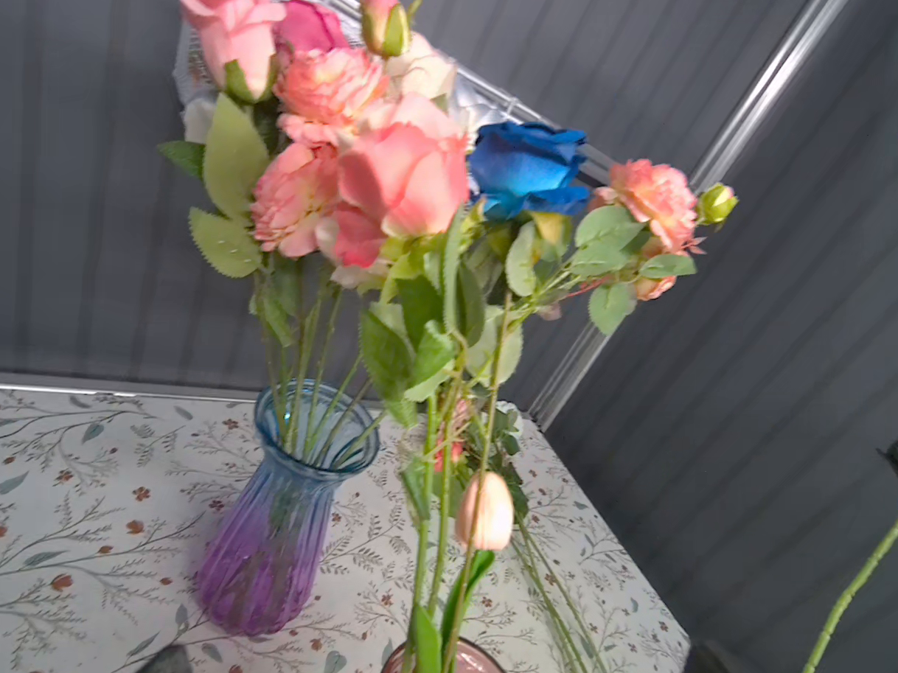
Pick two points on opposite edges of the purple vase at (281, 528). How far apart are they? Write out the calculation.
Actual size ≈ 22.5 cm
Endpoints: (246, 634), (330, 385)
Apparent size = √((330 - 246)² + (634 - 385)²) = 263 px
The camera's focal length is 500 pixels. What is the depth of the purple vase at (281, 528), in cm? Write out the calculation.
Depth = focal length × actual size / apparent size = 500 × 22.5 / 263 = 42.8 cm
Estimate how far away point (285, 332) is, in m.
0.366
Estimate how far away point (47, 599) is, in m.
0.414
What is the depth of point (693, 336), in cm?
84.8
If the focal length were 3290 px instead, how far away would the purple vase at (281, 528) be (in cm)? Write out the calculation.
Depth = focal length × actual size / apparent size = 3290 × 22.5 / 263 = 281.5 cm
